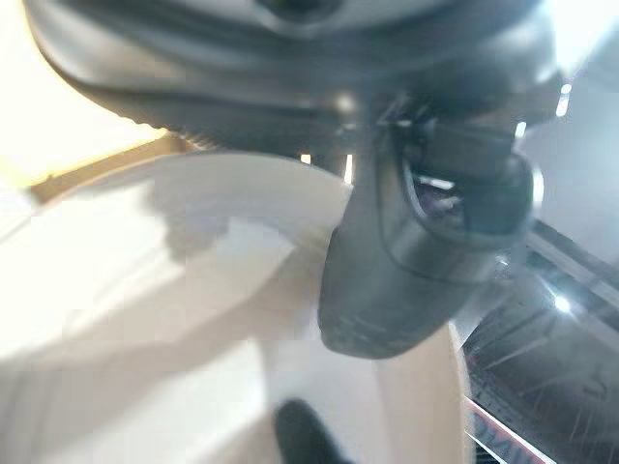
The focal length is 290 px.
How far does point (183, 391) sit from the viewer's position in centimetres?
6.6

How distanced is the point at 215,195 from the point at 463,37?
0.056 metres

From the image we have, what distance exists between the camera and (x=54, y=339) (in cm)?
6.0

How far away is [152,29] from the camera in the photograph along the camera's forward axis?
0.262 feet

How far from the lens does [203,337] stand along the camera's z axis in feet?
0.237

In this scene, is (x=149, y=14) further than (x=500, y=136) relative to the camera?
Yes

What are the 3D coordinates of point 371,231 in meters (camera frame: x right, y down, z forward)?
(0.009, -0.002, 0.053)

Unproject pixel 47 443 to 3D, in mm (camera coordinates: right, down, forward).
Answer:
(-52, 38, 55)

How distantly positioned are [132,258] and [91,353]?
0.022 metres

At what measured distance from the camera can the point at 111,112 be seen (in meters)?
0.065

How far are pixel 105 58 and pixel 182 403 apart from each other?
10.1cm

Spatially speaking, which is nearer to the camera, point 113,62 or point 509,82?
point 509,82

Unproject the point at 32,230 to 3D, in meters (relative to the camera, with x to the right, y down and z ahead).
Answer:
(-0.053, -0.003, 0.053)

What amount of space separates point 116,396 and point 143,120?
0.060 metres

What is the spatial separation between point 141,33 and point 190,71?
4.8cm

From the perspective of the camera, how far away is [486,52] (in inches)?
1.93

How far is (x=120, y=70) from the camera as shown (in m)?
0.092

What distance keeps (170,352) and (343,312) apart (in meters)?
0.042

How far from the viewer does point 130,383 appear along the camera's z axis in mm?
64

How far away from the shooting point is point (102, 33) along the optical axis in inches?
3.27
